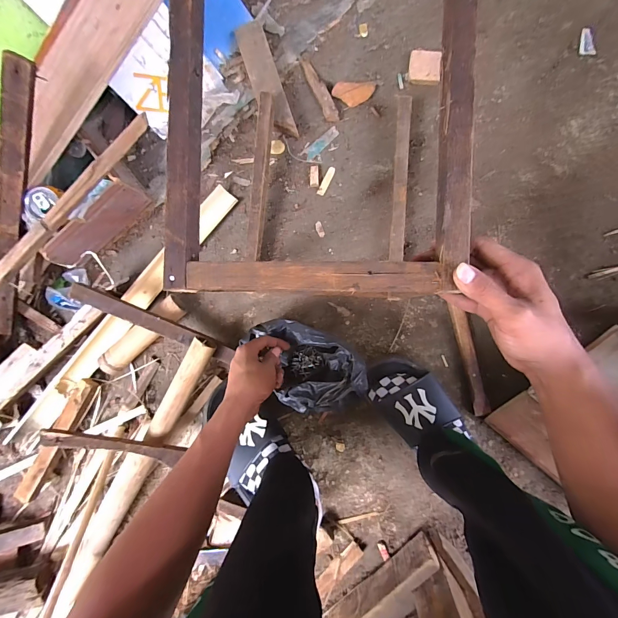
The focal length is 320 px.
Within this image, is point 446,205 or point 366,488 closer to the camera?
point 446,205

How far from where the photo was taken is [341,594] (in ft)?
1.836

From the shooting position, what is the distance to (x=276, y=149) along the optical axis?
63.7 centimetres

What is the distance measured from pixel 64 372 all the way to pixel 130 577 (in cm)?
48.9

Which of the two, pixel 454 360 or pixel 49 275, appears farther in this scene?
pixel 49 275

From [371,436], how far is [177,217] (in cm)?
47.9

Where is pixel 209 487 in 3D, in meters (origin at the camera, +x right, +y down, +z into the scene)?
(-0.113, 0.202, 0.363)

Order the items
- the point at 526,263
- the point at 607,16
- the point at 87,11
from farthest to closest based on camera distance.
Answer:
the point at 607,16
the point at 87,11
the point at 526,263

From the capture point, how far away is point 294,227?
0.626 meters

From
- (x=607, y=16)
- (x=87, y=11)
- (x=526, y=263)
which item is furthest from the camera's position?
(x=607, y=16)

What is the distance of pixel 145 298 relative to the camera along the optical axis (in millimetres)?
636

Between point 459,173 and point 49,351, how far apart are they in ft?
2.440

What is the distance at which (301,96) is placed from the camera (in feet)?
2.110

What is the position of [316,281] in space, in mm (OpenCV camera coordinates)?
(7, -26, 304)

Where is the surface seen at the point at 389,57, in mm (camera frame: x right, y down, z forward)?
(157, -490, 626)

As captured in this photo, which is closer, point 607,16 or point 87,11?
point 87,11

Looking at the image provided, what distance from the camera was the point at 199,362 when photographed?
21.42 inches

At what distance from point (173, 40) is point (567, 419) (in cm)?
51.7

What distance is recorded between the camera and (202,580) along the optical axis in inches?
19.24

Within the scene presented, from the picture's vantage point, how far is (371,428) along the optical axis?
22.89 inches

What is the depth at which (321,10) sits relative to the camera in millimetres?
645

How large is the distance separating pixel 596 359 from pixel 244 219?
24.21 inches

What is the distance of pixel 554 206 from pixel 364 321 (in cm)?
38.7
